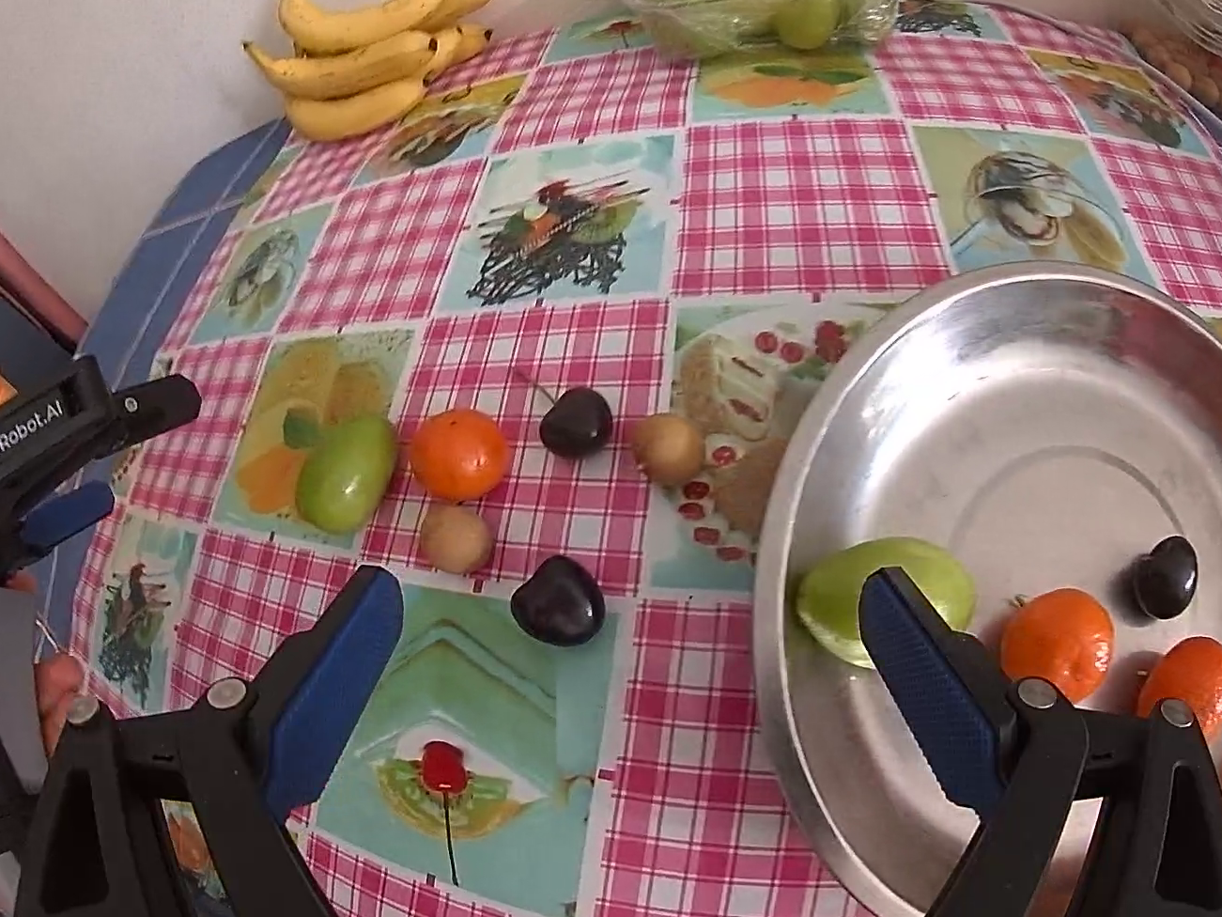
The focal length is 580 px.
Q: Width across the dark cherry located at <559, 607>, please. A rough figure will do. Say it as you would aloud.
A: three centimetres
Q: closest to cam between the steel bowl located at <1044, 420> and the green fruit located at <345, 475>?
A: the steel bowl
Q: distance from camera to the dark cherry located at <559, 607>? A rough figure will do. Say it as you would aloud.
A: seventeen centimetres
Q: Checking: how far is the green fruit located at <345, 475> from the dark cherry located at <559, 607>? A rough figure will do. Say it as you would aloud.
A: ten centimetres
